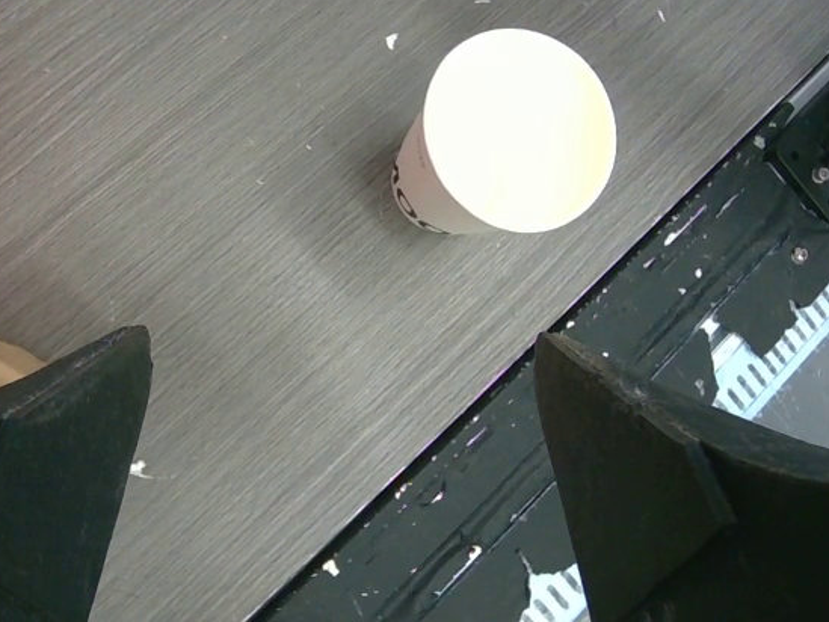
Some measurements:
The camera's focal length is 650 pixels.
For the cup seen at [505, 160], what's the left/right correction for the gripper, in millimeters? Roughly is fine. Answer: Should be 67 millimeters right.
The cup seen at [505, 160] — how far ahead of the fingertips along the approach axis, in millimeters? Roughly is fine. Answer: Approximately 128 millimeters.
